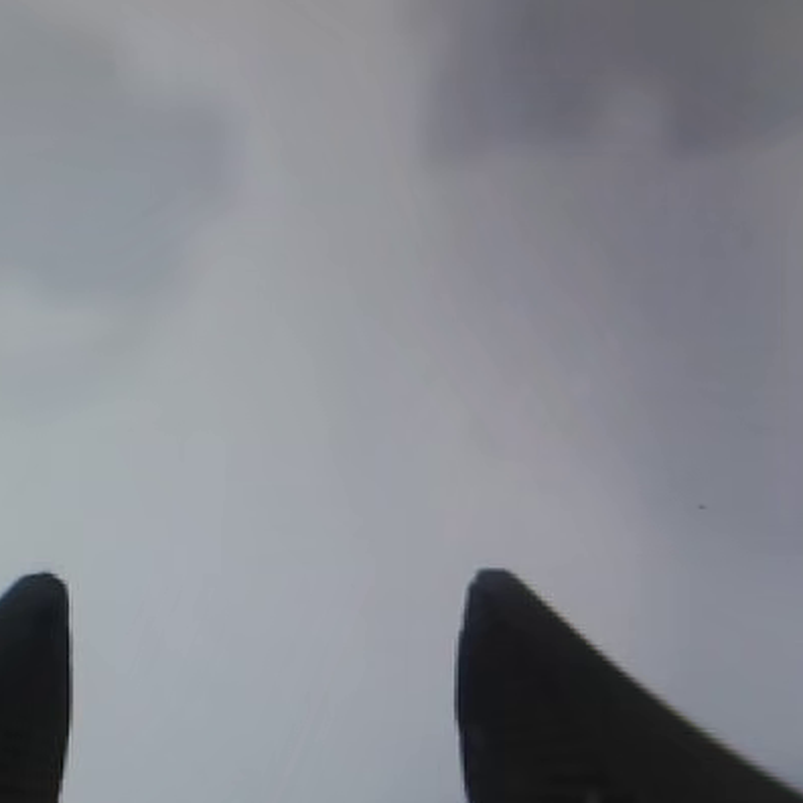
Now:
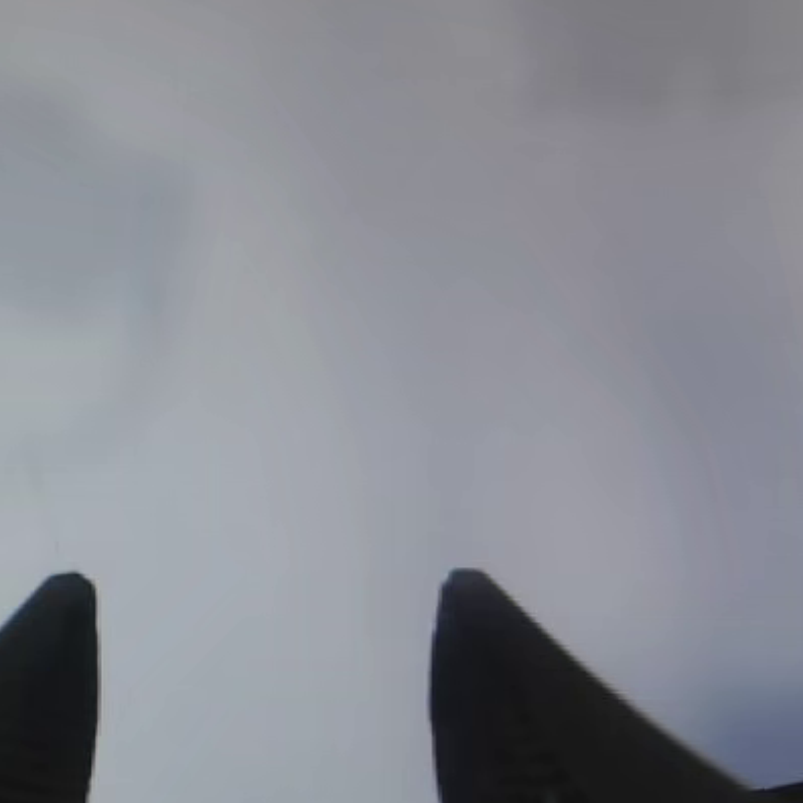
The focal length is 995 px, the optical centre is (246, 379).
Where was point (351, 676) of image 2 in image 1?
[280, 783]
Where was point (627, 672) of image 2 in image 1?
hidden
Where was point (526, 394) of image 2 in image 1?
[492, 471]
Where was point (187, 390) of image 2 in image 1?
[93, 460]
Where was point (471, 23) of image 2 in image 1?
[446, 28]
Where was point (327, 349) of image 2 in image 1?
[261, 415]
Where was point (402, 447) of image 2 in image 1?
[346, 529]
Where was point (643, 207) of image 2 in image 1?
[639, 259]
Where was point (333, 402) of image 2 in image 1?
[267, 477]
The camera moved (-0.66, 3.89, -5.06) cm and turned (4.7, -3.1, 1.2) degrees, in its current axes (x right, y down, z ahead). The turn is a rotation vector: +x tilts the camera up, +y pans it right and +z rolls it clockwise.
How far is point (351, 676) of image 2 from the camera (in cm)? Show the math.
In image 1: (280, 783)
Lens distortion: small
Without the rotation = (280, 783) rotated by (-4.7, 3.1, -1.2) degrees = (346, 882)
Parallax in y = 882 − 676 = 206 px
Pixels from centre = 882 − 379 = 503 px
Depth = (focal length × move down − pixels from centre × move ahead) / parallax = (995 × 3.89 − 503 × (-5.06)) / 206 = (3870.55 − (-2545.18)) / 206 = 6415.73 / 206 = 31.1 cm
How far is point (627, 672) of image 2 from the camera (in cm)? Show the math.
In image 1: hidden, so can't triangulate
Estimated depth ≈ 31.1 cm
